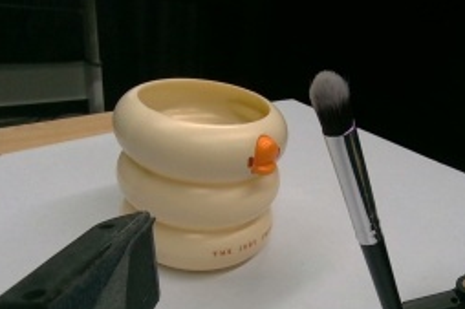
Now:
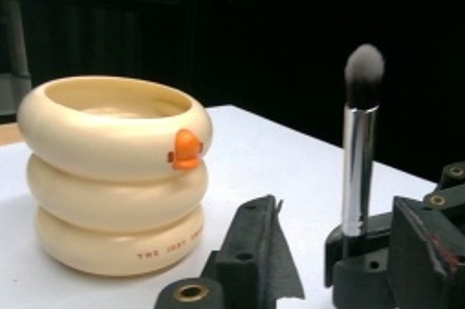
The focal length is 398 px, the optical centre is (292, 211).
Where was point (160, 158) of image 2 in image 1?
[241, 163]
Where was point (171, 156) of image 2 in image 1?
[251, 161]
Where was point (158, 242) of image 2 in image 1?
[232, 240]
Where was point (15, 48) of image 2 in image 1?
[88, 37]
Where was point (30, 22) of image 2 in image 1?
[102, 13]
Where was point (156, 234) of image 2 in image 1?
[230, 233]
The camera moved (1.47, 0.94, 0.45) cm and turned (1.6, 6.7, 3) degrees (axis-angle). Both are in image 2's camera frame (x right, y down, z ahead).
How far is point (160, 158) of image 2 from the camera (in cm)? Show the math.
Same point in image 1: (241, 163)
Lens distortion: small
Without the rotation = (241, 163) rotated by (-1.6, -6.7, -3) degrees = (191, 177)
Parallax in x = 191 − 160 = 31 px
Pixels from centre = 191 − 292 = -101 px
Depth = (focal length × move right − pixels from centre × move ahead) ÷ parallax = (398 × 1.47 − (-101) × 0.45) ÷ 31 = (585.06 − (-45.45)) ÷ 31 = 630.51 ÷ 31 = 20.3 cm
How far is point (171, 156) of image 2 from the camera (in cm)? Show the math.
Same point in image 1: (251, 161)
Lens distortion: small
Without the rotation = (251, 161) rotated by (-1.6, -6.7, -3) degrees = (201, 175)
Parallax in x = 201 − 171 = 30 px
Pixels from centre = 201 − 292 = -91 px
Depth = (focal length × move right − pixels from centre × move ahead) ÷ parallax = (398 × 1.47 − (-91) × 0.45) ÷ 30 = (585.06 − (-40.95)) ÷ 30 = 626.01 ÷ 30 = 20.9 cm
